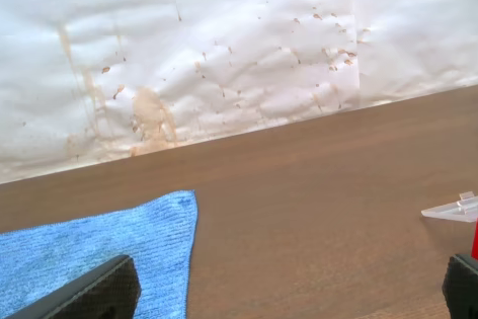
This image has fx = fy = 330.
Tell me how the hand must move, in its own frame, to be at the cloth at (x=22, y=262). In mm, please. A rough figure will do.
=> left by 312; down by 204; forward by 188
